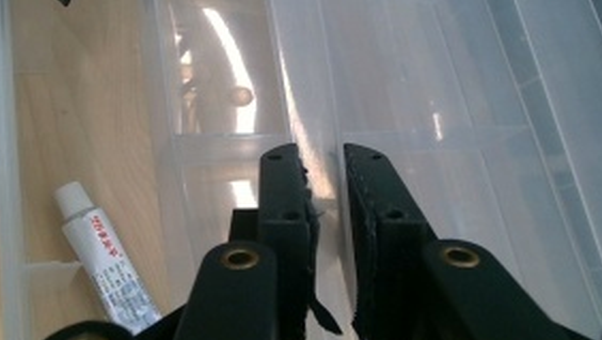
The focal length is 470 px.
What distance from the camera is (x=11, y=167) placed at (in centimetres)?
14.8

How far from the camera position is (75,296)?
23.0cm

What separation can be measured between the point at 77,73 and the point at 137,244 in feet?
0.35

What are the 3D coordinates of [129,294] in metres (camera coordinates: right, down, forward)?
(-0.082, 0.059, 0.221)

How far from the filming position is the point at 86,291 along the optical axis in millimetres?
233

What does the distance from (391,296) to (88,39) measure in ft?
0.86

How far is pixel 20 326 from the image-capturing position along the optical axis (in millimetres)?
124

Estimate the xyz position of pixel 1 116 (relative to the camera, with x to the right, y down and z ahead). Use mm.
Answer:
(-97, -17, 145)

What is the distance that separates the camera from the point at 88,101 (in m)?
0.26

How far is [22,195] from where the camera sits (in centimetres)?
23.1

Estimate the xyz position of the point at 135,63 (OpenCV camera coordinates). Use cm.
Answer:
(-10.4, -6.7, 28.3)

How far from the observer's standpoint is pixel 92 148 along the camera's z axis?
255 millimetres

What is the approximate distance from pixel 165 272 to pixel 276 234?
19.7 centimetres

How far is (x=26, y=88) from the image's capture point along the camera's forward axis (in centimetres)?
24.7

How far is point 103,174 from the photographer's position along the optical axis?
254mm
